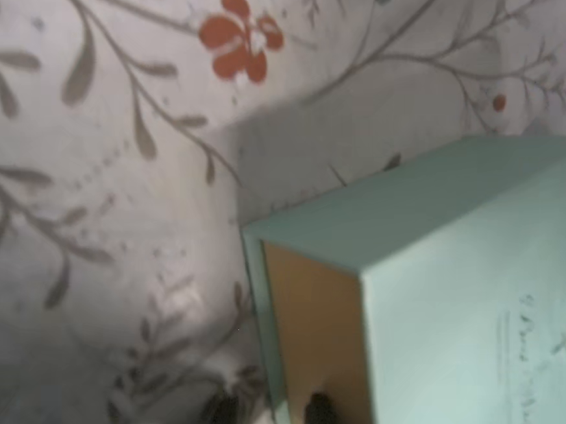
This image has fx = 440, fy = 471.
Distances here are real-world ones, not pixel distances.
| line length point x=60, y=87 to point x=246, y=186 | 4.1 cm |
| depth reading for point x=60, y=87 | 7.0 cm |
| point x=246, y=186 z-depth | 9.5 cm |
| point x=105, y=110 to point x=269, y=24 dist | 3.9 cm |
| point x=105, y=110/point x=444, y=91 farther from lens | point x=444, y=91 |
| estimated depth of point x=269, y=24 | 9.2 cm |
